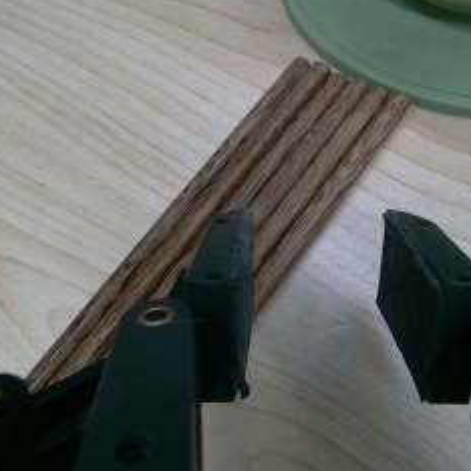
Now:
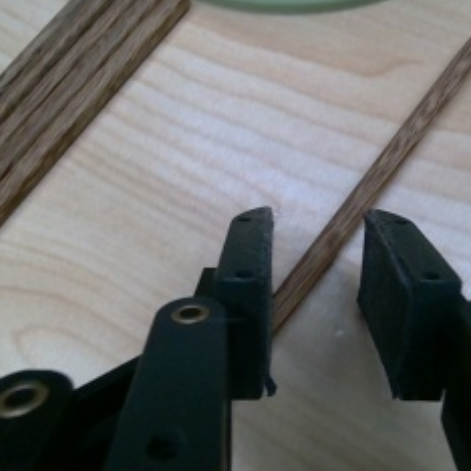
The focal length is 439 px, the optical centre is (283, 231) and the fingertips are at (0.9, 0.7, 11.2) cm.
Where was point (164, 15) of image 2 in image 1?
[368, 112]
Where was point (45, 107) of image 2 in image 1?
[260, 204]
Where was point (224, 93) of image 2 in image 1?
[436, 201]
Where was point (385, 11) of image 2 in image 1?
out of view
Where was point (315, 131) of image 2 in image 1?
out of view
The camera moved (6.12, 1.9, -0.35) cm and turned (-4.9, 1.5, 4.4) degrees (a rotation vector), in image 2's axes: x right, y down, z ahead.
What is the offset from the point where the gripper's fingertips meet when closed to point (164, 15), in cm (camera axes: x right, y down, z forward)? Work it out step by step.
Match in image 1: (368, 112)
Lens distortion: small
Without the rotation = (368, 112) rotated by (4.9, -1.5, -4.4) degrees = (347, 65)
Shift in x = 347 - 164 = 183 px
Pixels from centre = 347 - 283 = 64 px
Depth = (focal length × move right - pixels from centre × move ahead) / shift = (439 × 6.12 - 64 × (-0.35)) / 183 = (2686.68 - (-22.4)) / 183 = 2709.08 / 183 = 14.8 cm
Right of the camera = (x - centre x) × depth / focal length = (164 - 283) × 14.8 / 439 = -4.0 cm
Down from the camera = (y - centre y) × depth / focal length = (15 - 231) × 14.8 / 439 = -7.3 cm
Offset = (right, down, depth) - fingertips = (-4.0, -7.3, 14.8) - (0.9, 0.7, 11.2) = (-4.9, -8.0, 3.6) cm
Between the fingers? no
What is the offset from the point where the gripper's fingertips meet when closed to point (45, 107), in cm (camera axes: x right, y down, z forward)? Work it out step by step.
Match in image 1: (260, 204)
Lens distortion: small
Without the rotation = (260, 204) rotated by (4.9, -1.5, -4.4) degrees = (245, 168)
Shift in x = 245 - 45 = 200 px
Pixels from centre = 245 - 283 = -38 px
Depth = (focal length × move right - pixels from centre × move ahead) / shift = (439 × 6.12 - (-38) × (-0.35)) / 200 = (2686.68 - 13.3) / 200 = 2673.38 / 200 = 13.4 cm
Right of the camera = (x - centre x) × depth / focal length = (45 - 283) × 13.4 / 439 = -7.3 cm
Down from the camera = (y - centre y) × depth / focal length = (107 - 231) × 13.4 / 439 = -3.8 cm
Offset = (right, down, depth) - fingertips = (-7.3, -3.8, 13.4) - (0.9, 0.7, 11.2) = (-8.2, -4.5, 2.2) cm
Between the fingers? no
